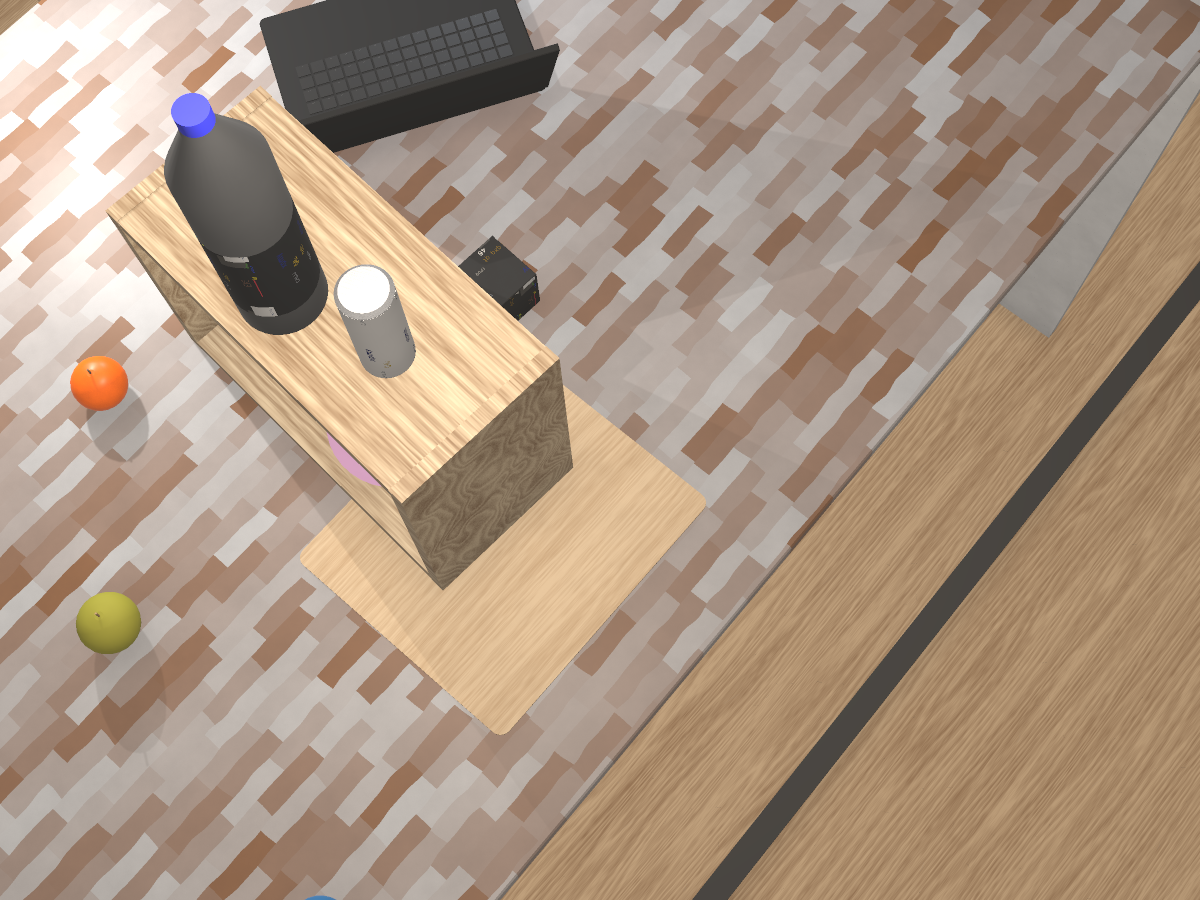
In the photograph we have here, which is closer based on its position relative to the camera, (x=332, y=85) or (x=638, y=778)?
(x=332, y=85)

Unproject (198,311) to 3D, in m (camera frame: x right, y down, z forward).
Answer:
(-0.453, -0.156, 1.678)

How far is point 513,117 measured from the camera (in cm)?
184.1

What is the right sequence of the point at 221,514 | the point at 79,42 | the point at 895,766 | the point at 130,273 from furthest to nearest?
1. the point at 895,766
2. the point at 79,42
3. the point at 130,273
4. the point at 221,514

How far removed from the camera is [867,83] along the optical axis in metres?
1.845

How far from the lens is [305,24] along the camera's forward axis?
1884mm

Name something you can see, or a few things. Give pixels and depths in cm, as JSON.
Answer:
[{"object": "bottle", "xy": [244, 217], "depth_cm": 121.1}]

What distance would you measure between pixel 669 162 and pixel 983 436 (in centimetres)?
108.1

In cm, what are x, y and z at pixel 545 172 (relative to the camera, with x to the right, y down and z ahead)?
(-6.6, -33.8, 181.2)

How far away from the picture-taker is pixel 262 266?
4.218 feet

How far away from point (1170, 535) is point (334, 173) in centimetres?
172.4

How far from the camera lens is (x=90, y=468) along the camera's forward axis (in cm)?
169.1

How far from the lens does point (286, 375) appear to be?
139.5cm

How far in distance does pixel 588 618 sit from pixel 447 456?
332mm

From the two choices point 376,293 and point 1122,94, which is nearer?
point 376,293

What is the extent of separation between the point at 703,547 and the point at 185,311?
633 millimetres

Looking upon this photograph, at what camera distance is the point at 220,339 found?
1722 millimetres

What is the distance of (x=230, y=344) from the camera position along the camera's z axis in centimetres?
171.9
